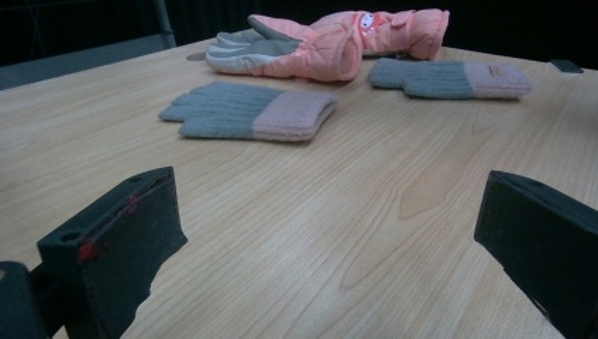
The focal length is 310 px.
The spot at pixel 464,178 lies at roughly 205 mm from the camera.
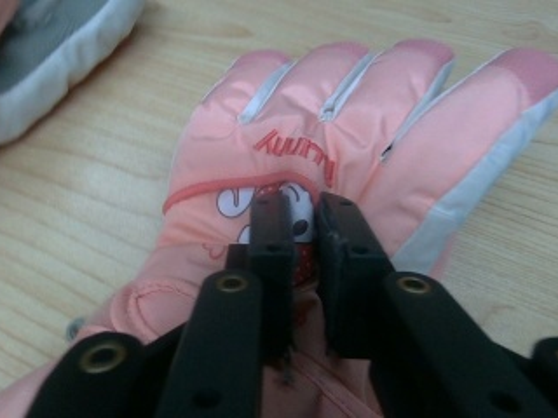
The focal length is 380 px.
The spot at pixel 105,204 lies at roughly 138 mm from the camera.
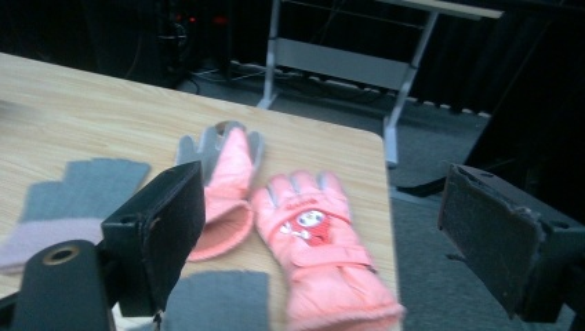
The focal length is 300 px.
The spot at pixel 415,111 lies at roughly 1995 mm from the camera.
